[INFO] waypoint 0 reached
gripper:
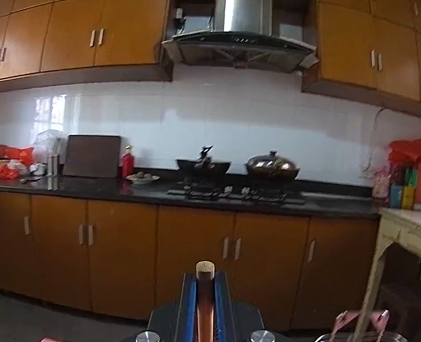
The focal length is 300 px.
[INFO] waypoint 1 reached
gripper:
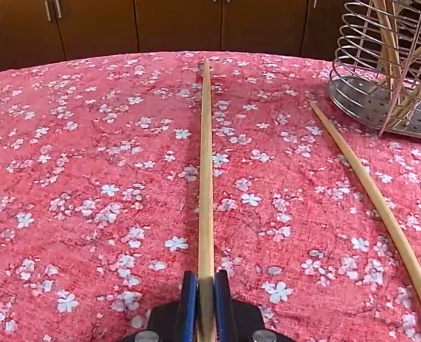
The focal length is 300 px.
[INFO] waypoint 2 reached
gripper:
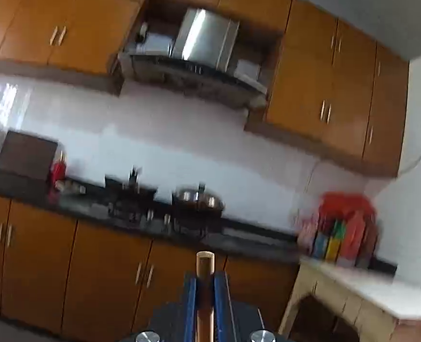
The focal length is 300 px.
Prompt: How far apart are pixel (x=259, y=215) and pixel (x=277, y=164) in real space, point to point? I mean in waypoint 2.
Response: 1.2 ft

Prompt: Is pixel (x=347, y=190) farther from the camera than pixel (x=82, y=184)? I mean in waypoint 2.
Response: yes

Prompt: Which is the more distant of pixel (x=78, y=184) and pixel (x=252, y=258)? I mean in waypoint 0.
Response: pixel (x=78, y=184)

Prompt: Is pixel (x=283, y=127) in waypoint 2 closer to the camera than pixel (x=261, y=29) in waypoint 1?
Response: no

